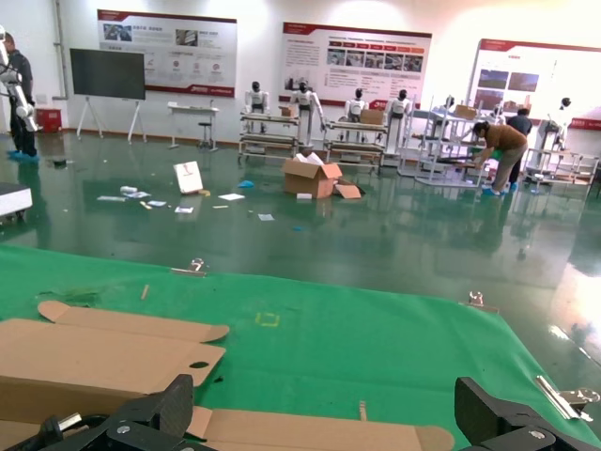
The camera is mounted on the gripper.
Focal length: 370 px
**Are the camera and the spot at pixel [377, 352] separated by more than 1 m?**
No.

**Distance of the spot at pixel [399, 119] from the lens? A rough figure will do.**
Looks like 5.2 m.

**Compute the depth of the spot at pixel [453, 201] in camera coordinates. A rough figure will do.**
Somewhere near 4.2 m.

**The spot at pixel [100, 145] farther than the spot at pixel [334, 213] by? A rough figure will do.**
2.2 m, approximately.

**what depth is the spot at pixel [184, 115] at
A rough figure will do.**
The depth is 5.8 m.

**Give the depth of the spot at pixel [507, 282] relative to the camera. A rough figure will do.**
Approximately 2.3 m.

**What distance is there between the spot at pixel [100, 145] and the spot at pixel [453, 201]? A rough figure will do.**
Roughly 5.2 m in a straight line.

